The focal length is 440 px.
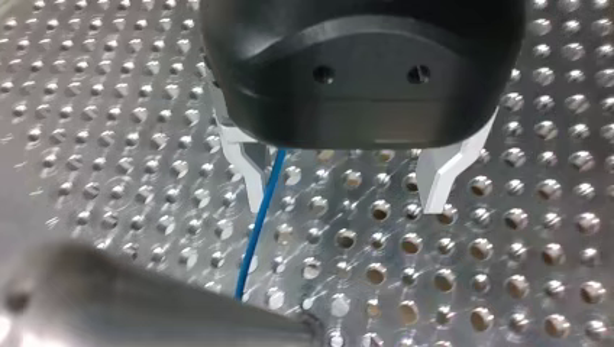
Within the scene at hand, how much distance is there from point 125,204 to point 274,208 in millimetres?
73

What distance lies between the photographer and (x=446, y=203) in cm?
19.4

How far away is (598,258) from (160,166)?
0.653 ft

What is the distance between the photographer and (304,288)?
7.44 inches

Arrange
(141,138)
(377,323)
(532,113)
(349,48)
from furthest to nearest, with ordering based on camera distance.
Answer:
(141,138), (532,113), (377,323), (349,48)

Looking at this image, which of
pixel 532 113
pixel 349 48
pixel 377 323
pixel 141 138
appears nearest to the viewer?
pixel 349 48

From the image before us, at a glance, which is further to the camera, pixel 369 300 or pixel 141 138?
pixel 141 138

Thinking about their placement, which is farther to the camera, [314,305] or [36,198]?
[36,198]

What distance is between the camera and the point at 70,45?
0.834 feet

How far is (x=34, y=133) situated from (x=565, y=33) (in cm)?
27.5

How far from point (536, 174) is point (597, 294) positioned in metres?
0.054

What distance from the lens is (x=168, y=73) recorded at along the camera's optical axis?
0.236 metres

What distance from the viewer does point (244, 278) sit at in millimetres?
192

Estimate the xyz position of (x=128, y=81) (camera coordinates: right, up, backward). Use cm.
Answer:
(-9.9, 5.7, -23.7)

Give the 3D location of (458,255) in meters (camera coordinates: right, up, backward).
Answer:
(0.062, -0.029, -0.186)

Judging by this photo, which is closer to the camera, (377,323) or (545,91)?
(377,323)

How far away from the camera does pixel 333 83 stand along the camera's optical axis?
3.16 inches

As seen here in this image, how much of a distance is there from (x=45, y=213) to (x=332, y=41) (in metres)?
0.200

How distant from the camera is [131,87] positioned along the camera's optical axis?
0.236m

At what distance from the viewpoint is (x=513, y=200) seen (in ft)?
0.625

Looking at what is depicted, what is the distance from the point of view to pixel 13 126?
0.237 metres

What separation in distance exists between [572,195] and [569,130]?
0.031 metres

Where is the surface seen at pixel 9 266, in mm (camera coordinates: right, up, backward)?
(-144, -38, -210)
